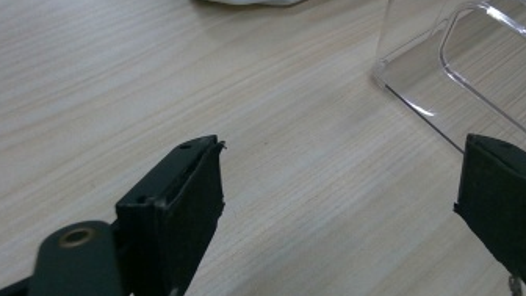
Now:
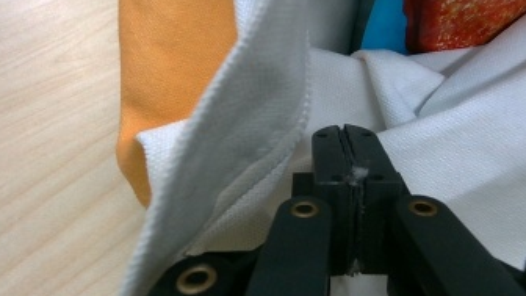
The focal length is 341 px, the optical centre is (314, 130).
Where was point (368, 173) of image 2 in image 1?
on the gripper
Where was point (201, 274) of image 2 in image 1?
on the gripper
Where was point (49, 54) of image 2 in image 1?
out of view
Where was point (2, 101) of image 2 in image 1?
out of view
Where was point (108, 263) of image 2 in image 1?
out of view
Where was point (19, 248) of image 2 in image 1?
out of view
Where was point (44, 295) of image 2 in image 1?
[112, 0]
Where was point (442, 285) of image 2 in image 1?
on the gripper
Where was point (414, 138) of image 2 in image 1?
out of view
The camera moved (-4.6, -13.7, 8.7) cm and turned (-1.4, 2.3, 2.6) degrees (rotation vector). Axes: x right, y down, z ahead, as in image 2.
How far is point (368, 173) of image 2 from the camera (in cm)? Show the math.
Same point in image 1: it moves with the camera, so can't triangulate
Depth by eye ~ 8.0 cm
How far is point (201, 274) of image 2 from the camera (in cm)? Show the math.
Same point in image 1: it moves with the camera, so can't triangulate
Depth by eye ~ 5.8 cm
